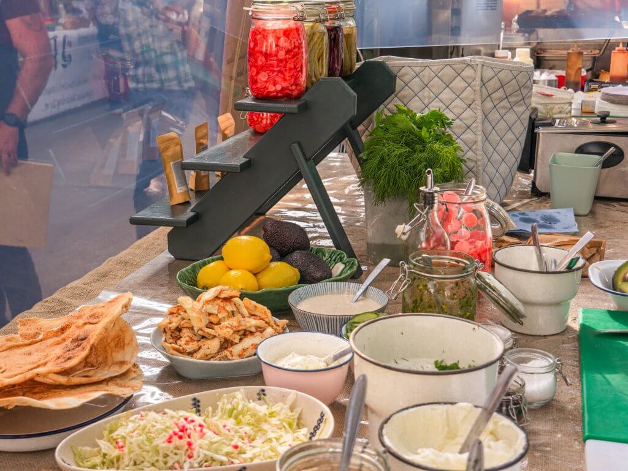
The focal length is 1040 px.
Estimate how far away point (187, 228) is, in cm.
198.6
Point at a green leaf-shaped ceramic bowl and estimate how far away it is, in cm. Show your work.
Pixel: (270, 293)
Edge pixels: (181, 287), (356, 269)
Apparent size = √((356 − 181)² + (287 − 269)²) = 176 px
Actual size ≈ 29.5 cm
Depth = focal length × actual size / apparent size = 1040 × 29.5 / 176 = 174.3 cm
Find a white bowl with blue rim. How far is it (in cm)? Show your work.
Pixel: (207, 365)
Edge pixels: (153, 346), (261, 370)
Apparent size = √((261 − 153)² + (370 − 346)²) = 111 px
Actual size ≈ 15.9 cm
Depth = focal length × actual size / apparent size = 1040 × 15.9 / 111 = 149.0 cm
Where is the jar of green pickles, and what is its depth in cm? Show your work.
Pixel: (450, 285)
Edge pixels: (398, 275), (520, 303)
Apparent size = √((520 − 398)² + (303 − 275)²) = 125 px
Actual size ≈ 18.3 cm
Depth = focal length × actual size / apparent size = 1040 × 18.3 / 125 = 152.3 cm
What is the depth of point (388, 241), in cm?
195.0
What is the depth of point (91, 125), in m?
2.856
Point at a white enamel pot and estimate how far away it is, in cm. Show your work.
Pixel: (428, 345)
Edge pixels: (355, 369), (503, 351)
Apparent size = √((503 − 355)² + (369 − 351)²) = 149 px
Actual size ≈ 18.4 cm
Depth = focal length × actual size / apparent size = 1040 × 18.4 / 149 = 128.4 cm
